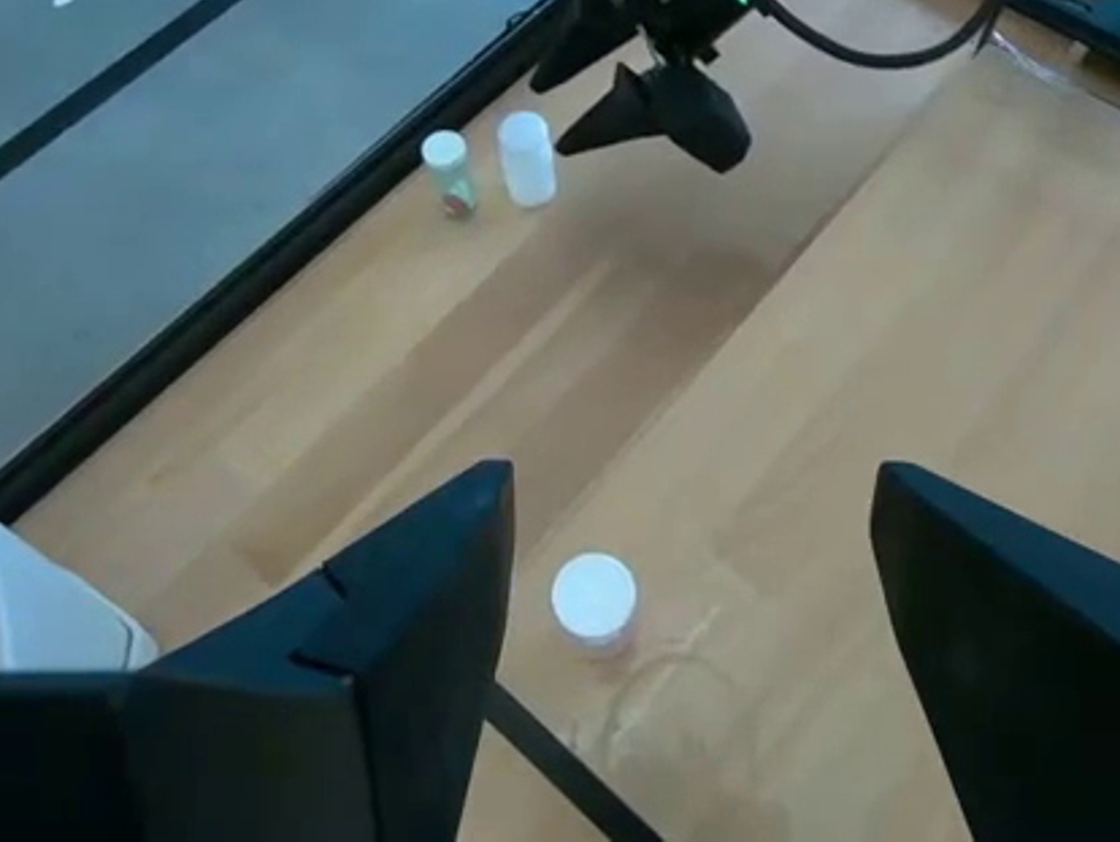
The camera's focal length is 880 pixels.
Prompt: Can the hand, opened 1 cm, get around the small white-capped bottle seen at (593, 599)?
Response: no

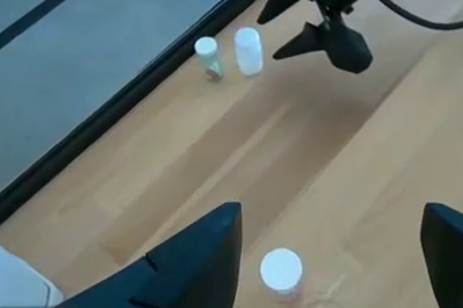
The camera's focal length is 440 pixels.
Prompt: Can the hand, opened 5 cm, get around the white cap seen at (280, 272)?
Response: yes

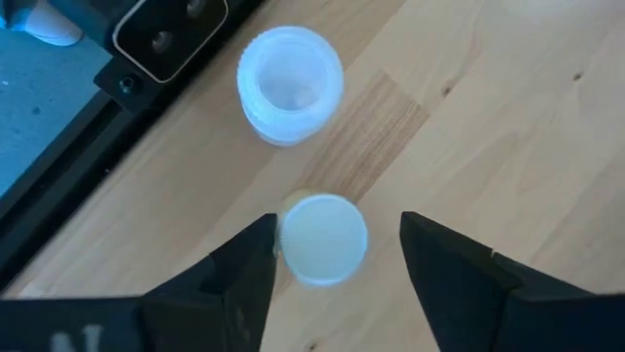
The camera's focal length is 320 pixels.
Prompt: Can the hand, opened 4 cm, get around the yellow bottle seen at (324, 240)?
Response: yes

